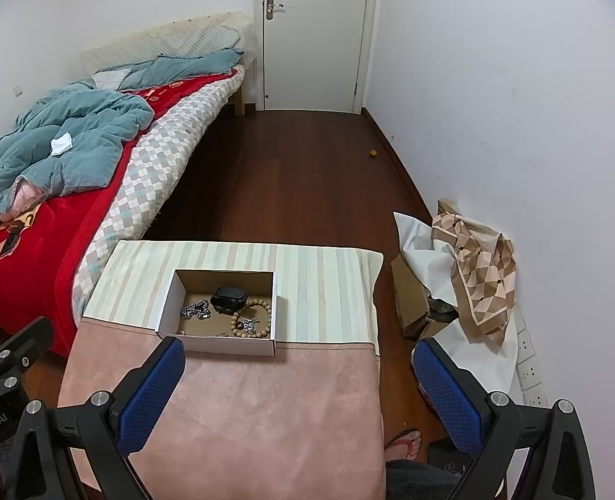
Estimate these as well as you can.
The spot at (x=151, y=285) sits 0.492 m from the camera.
As far as I can tell, the spot at (x=256, y=168) is 1.589 m from the camera.
The range from the camera to the spot at (x=495, y=199) is 0.781 m.
The front-to-back separation from the spot at (x=264, y=259) back to the spot at (x=253, y=36) is 1.097 m.
The spot at (x=245, y=455) lies at roughly 0.312 m from the camera.
A straight line from the spot at (x=256, y=168) to the spot at (x=264, y=259) would be 1.173 m long.
